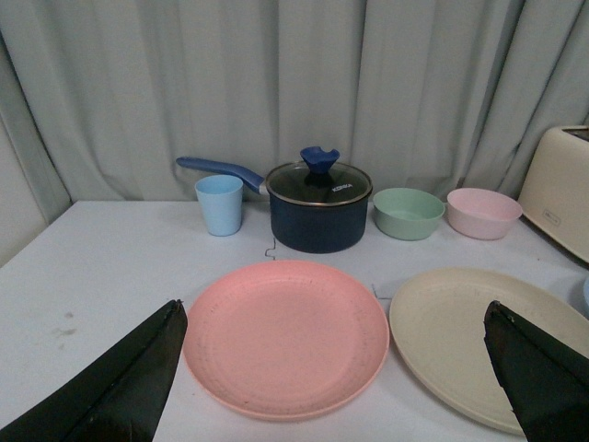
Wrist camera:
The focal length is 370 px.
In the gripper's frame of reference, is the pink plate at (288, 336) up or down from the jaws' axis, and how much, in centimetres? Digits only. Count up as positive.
-25.5
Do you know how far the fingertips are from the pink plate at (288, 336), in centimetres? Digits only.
34.3
